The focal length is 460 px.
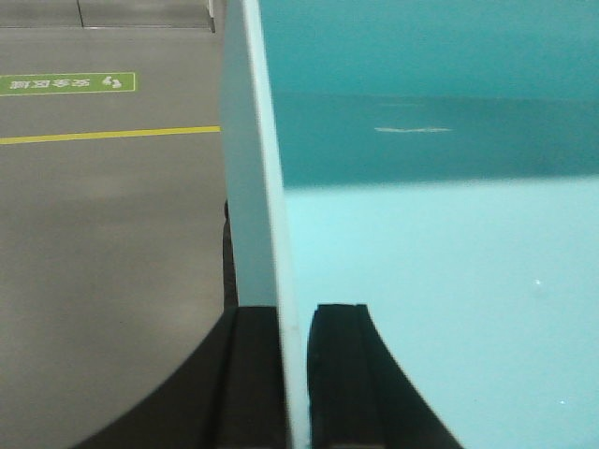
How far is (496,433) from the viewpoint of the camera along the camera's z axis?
8.25 inches

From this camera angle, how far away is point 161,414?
0.241 ft

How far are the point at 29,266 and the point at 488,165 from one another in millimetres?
1602

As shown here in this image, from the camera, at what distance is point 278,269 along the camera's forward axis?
117 millimetres

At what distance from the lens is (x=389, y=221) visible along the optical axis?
0.24m

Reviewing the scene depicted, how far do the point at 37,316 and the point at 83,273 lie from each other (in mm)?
182

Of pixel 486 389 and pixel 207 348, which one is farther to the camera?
pixel 486 389

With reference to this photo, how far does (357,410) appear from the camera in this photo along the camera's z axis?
77 mm

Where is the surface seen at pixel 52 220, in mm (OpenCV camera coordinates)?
(-852, 59, 1682)

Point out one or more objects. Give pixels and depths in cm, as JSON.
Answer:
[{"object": "blue bin", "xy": [440, 263], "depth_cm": 23.4}]

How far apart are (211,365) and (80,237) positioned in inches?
67.08

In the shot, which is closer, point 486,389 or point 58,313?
point 486,389

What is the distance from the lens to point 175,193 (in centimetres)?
185.9

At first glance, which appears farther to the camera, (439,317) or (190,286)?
(190,286)

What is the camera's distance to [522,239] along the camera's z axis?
0.791 ft

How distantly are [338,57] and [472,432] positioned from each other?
192 mm

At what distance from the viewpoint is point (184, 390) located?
80mm

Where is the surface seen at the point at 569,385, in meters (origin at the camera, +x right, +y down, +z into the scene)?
(0.135, 0.088, 0.223)
